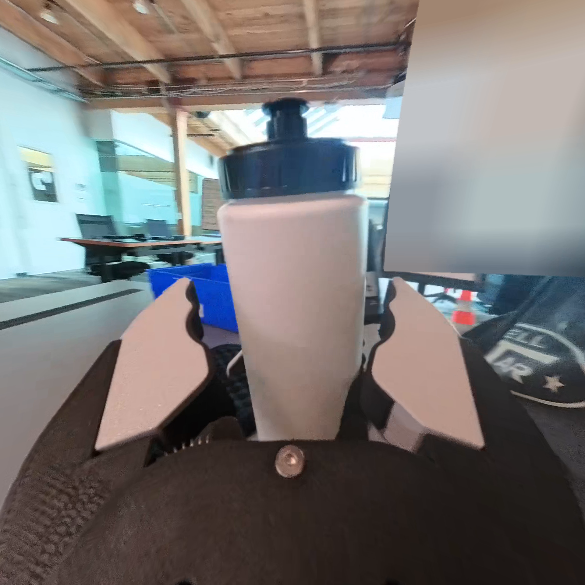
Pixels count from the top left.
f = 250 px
The image puts the spot at [176, 14] at a depth of 3.02 metres.
The spot at [161, 299] is at a depth of 0.10 metres.
Out of the spot at [70, 367] and the spot at [305, 150], the one further from the camera is the spot at [70, 367].
